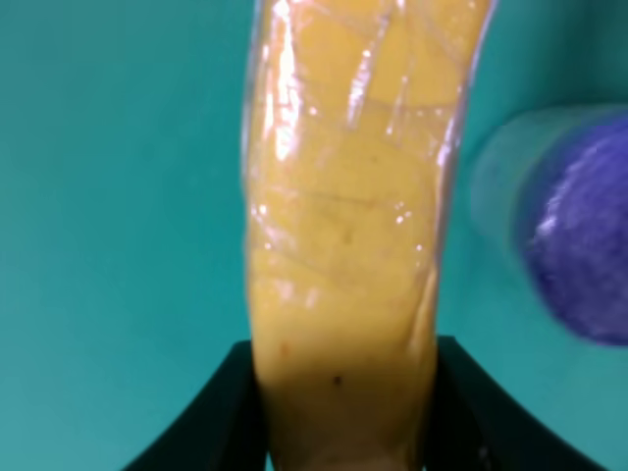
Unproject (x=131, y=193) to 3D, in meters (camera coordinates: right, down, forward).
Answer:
(-0.093, -0.023, 0.298)

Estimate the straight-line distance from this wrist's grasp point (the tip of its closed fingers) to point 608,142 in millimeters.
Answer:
101

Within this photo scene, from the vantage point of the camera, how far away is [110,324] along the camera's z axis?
1.024ft

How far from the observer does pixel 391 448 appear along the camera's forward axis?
10.4cm

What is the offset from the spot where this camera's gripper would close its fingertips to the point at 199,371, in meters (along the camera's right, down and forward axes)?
(-0.066, 0.039, 0.187)

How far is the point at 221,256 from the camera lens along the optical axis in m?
0.30

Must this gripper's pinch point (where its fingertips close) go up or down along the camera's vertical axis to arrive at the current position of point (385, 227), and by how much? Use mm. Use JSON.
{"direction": "up", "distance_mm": 32}

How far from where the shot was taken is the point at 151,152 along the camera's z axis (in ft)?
0.96

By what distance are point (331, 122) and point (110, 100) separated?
0.748 feet

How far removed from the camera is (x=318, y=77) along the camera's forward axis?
0.09 metres

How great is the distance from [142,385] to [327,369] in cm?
24.2

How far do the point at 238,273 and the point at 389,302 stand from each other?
20.6 cm

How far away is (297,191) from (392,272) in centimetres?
2.1

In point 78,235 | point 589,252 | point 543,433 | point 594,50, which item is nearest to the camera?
point 543,433

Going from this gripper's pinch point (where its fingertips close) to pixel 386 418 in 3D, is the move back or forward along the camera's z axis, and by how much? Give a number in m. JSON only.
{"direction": "back", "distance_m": 0.021}

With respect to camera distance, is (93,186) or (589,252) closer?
(589,252)

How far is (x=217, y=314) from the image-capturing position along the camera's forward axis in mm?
304

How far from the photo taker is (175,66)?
0.932ft

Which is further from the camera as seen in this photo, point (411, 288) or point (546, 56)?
point (546, 56)

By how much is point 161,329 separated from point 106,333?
0.03 metres

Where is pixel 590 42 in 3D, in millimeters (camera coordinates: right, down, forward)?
(116, -84, 258)

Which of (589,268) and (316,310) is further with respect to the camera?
(589,268)

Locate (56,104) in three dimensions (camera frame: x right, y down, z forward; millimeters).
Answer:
(-129, -66, 294)

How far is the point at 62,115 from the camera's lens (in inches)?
11.62

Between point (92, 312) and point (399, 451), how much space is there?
0.807ft

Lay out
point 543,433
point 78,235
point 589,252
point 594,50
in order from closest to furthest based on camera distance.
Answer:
point 543,433, point 589,252, point 594,50, point 78,235

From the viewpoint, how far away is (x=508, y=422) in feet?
0.29
